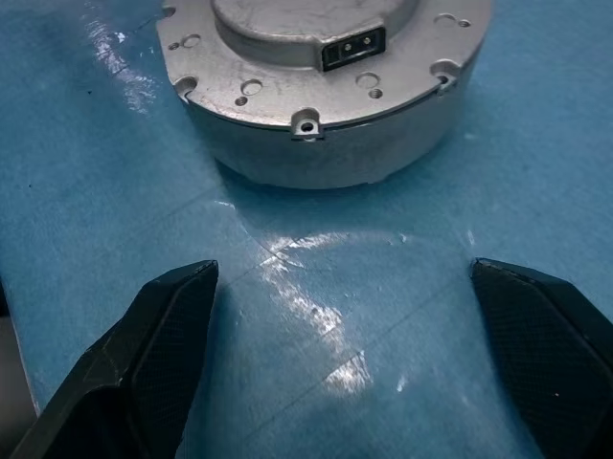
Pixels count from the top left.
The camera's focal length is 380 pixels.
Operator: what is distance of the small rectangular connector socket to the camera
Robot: Depth: 92 millimeters.
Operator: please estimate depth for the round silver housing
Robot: 92 millimeters, roughly.
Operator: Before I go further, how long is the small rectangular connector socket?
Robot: It comes to about 16 millimeters.
